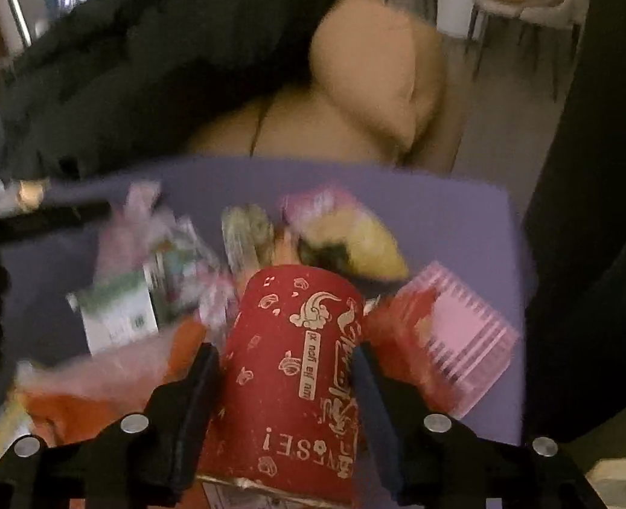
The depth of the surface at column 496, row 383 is 197 millimeters.
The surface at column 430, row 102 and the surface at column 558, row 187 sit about 334 millimeters from each other.
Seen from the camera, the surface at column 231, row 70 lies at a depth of 447 millimeters.
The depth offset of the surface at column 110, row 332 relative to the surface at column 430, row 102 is -167 millimeters.
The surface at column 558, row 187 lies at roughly 535 millimeters from the camera.
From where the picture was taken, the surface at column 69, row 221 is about 234 millimeters away.
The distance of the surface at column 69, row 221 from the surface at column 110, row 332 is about 93 millimeters.
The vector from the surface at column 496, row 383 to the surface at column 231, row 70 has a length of 462 millimeters.
